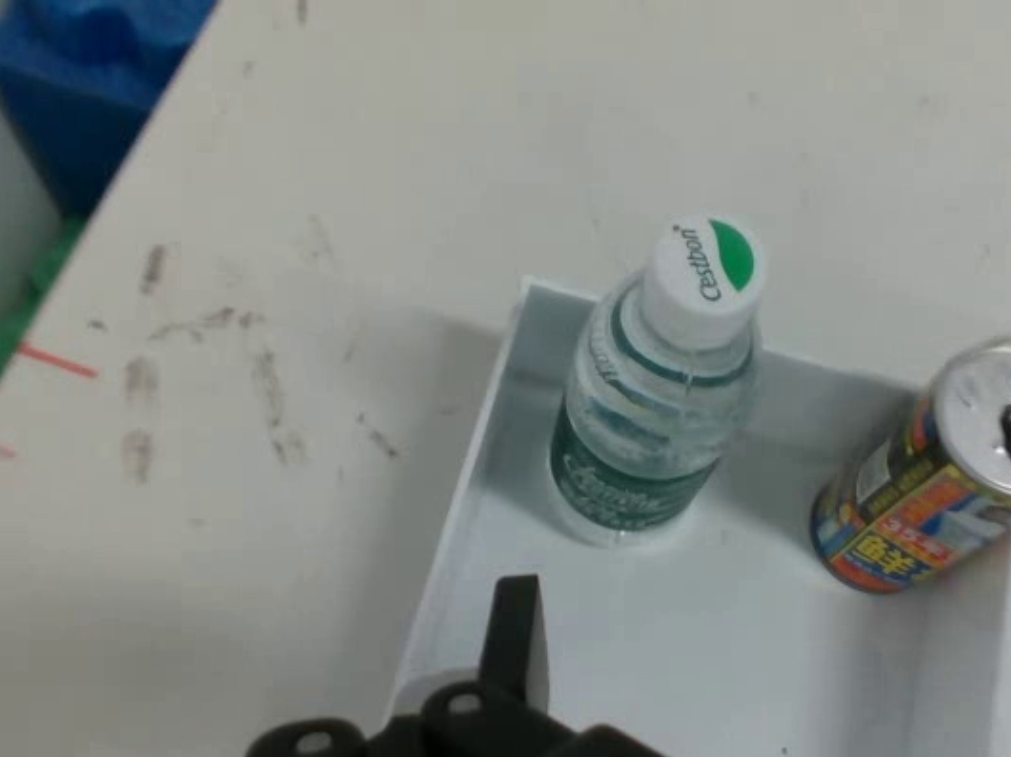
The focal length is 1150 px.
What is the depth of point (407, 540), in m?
0.456
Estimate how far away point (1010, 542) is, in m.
0.410
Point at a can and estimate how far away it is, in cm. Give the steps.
Pixel: (1000, 433)
Edge pixels: (910, 411), (1002, 535)
Size in pixels = sqrt((1002 - 910)^2 + (535 - 411)^2) = 154 px
Physical size ≈ 5.2 cm
Distance from the camera = focal length * physical size / size in pixels = 1150 * 5.2 / 154 = 38.8 cm
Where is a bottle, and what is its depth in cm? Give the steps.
Pixel: (660, 380)
Edge pixels: (575, 355), (746, 407)
Size in pixels = sqrt((746 - 575)^2 + (407 - 355)^2) = 179 px
Physical size ≈ 5.5 cm
Distance from the camera = focal length * physical size / size in pixels = 1150 * 5.5 / 179 = 35.3 cm
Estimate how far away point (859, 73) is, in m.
0.570
